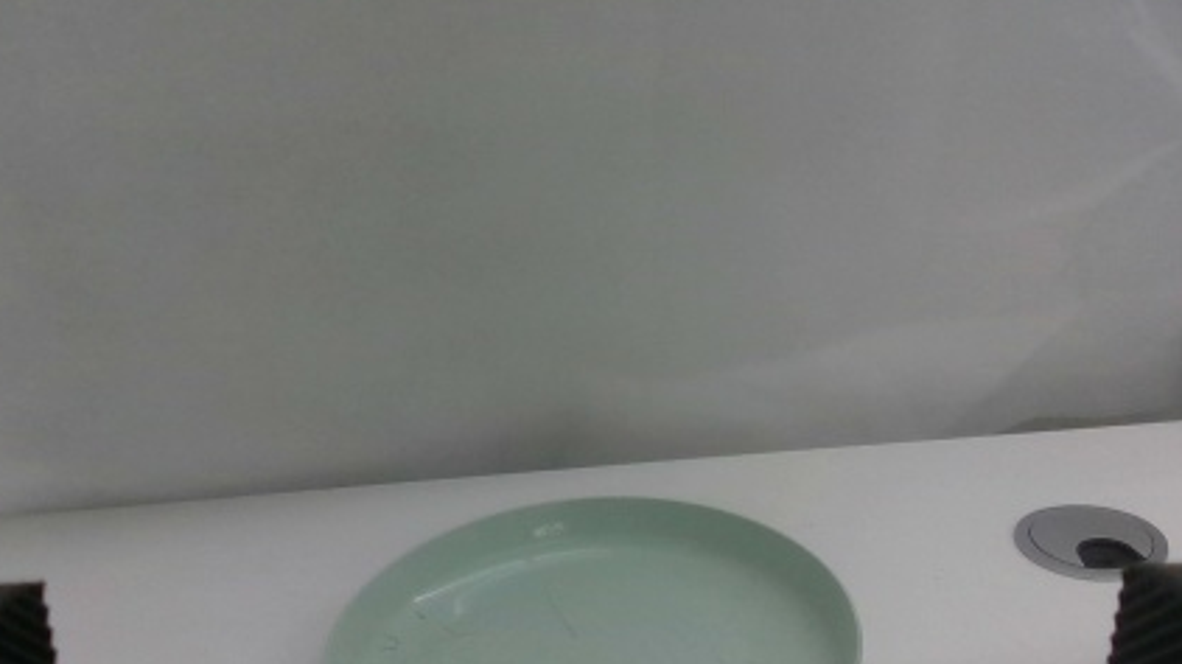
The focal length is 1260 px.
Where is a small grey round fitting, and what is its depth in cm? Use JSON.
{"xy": [1085, 542], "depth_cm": 50.7}
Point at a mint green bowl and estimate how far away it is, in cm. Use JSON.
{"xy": [592, 662], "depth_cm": 45.1}
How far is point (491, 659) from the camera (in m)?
0.458
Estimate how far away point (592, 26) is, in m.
0.555
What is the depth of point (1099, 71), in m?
0.589
